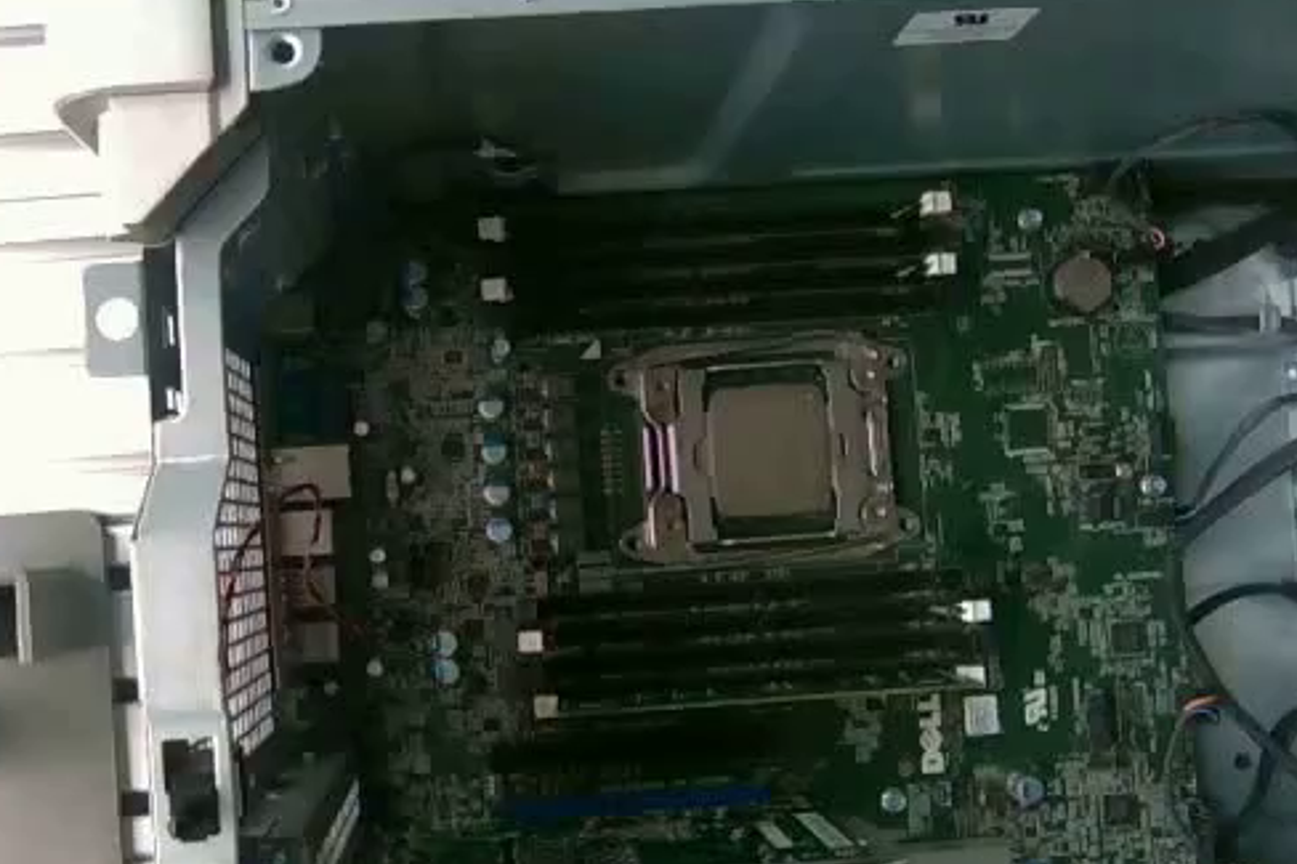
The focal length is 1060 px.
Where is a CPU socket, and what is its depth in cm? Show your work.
Pixel: (766, 450)
Endpoints: (644, 457), (888, 441)
Size in pixels = sqrt((888 - 644)**2 + (457 - 441)**2) = 245 px
Real size ~ 8.3 cm
Distance from the camera = focal length * real size / size in pixels = 1060 * 8.3 / 245 = 35.9 cm
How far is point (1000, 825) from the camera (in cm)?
35.6
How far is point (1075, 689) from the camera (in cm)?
35.8
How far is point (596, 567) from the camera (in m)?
0.356
